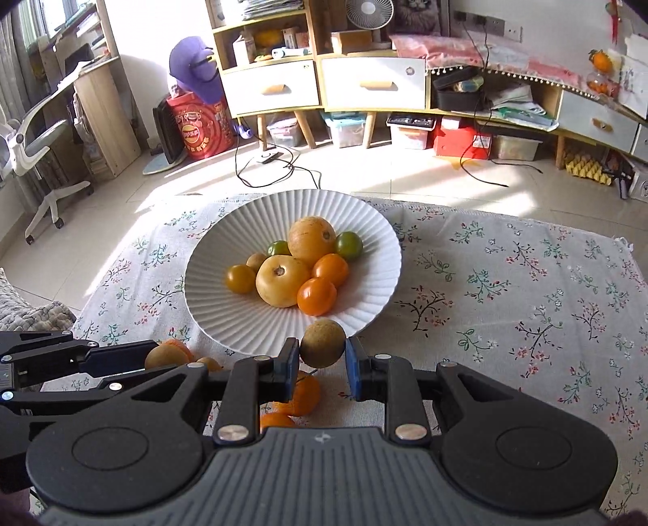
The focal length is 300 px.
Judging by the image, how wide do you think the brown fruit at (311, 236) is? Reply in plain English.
Roughly 4.6 centimeters.

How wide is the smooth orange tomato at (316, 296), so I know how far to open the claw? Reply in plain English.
3.0 centimeters wide.

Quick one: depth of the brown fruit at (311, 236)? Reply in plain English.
Looks like 27.3 centimeters.

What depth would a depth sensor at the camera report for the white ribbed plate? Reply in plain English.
Approximately 25.0 centimeters.

